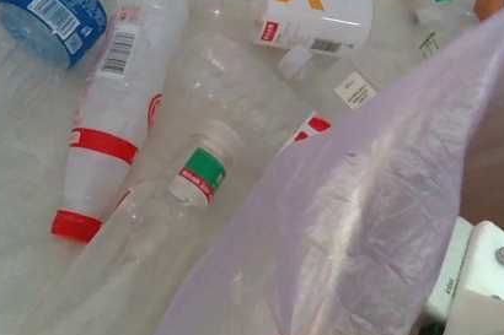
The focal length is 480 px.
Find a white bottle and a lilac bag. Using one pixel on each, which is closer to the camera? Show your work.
White bottle: at (121, 100), depth: about 34.2 cm
Lilac bag: at (322, 266), depth: about 8.3 cm
Depths: 8.3 < 34.2
Answer: lilac bag
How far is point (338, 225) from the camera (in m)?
0.087
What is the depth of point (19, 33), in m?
0.355
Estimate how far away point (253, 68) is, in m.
0.450
